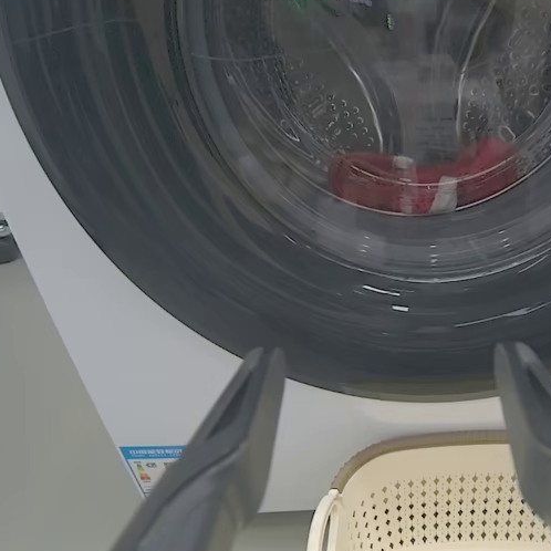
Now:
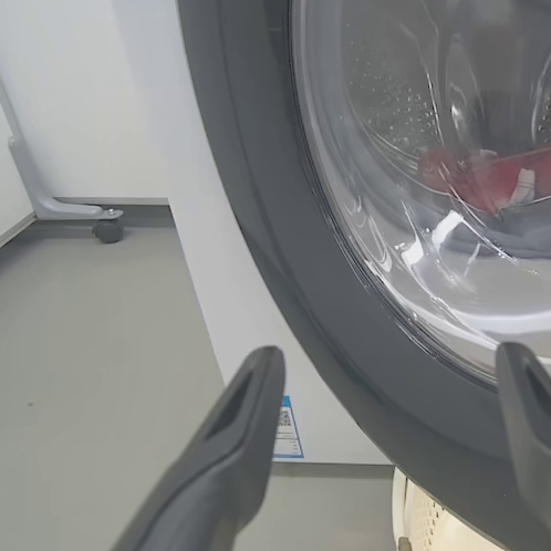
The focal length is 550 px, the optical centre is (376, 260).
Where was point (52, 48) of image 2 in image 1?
out of view
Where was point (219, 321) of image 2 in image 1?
[96, 368]
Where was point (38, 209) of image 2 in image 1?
out of view
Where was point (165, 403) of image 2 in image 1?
[56, 452]
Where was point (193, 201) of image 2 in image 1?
[46, 231]
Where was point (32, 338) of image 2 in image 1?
out of view
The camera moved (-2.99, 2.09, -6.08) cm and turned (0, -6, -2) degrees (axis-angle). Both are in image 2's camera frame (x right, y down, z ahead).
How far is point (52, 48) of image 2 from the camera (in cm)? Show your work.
Match in image 1: out of view, so can't triangulate
Depth by eye ≈ 90.9 cm
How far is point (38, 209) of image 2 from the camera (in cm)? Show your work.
Match in image 1: out of view, so can't triangulate
Depth by eye ≈ 105.8 cm
